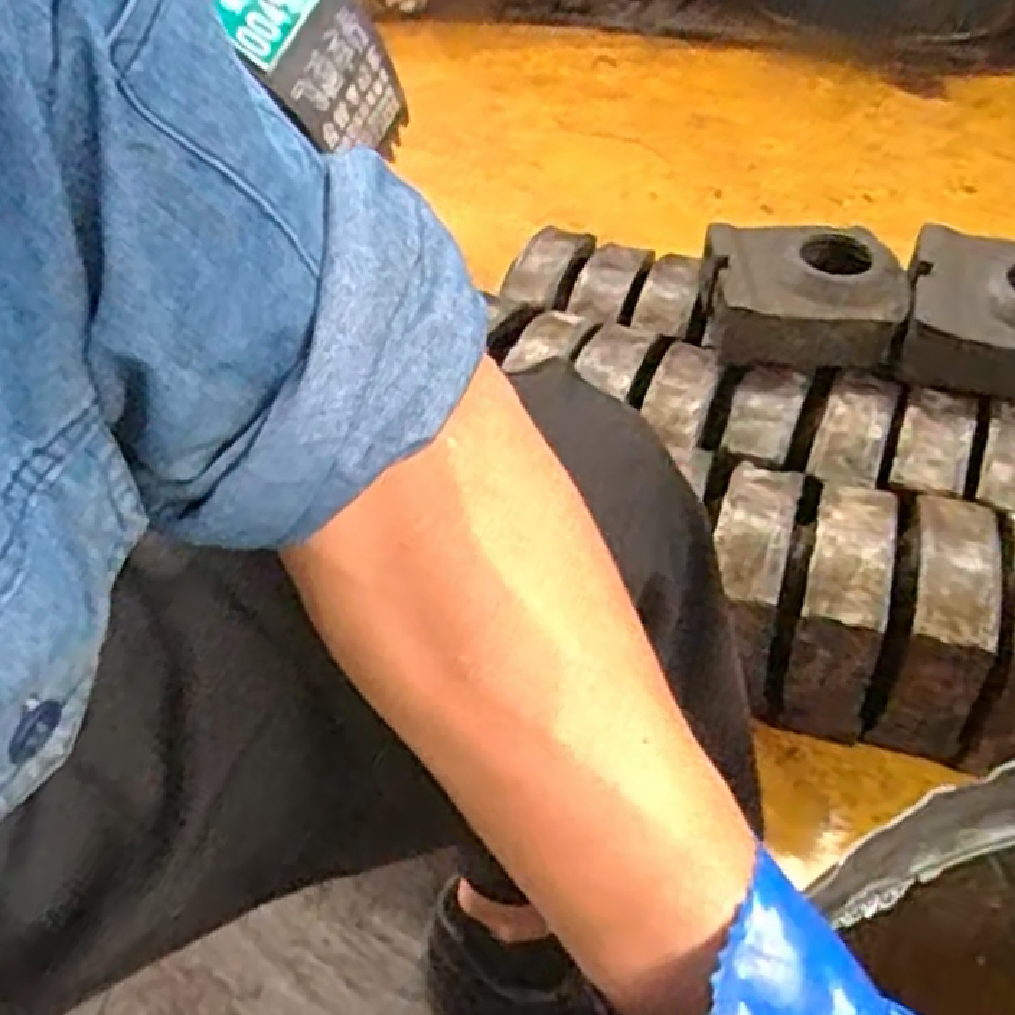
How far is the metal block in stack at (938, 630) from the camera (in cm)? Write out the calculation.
Edge pixels: (969, 502), (919, 754)
Real size ~ 21.6 cm
Apparent size = sqrt((969 - 919)**2 + (754 - 502)**2) = 257 px
Focal length ~ 1030 px
Depth = focal length * real size / apparent size = 1030 * 21.6 / 257 = 86.6 cm
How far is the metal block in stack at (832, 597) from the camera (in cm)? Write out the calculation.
Edge pixels: (868, 488), (819, 735)
Real size ~ 21.8 cm
Apparent size = sqrt((868 - 819)**2 + (735 - 488)**2) = 252 px
Depth = focal length * real size / apparent size = 1030 * 21.8 / 252 = 89.1 cm
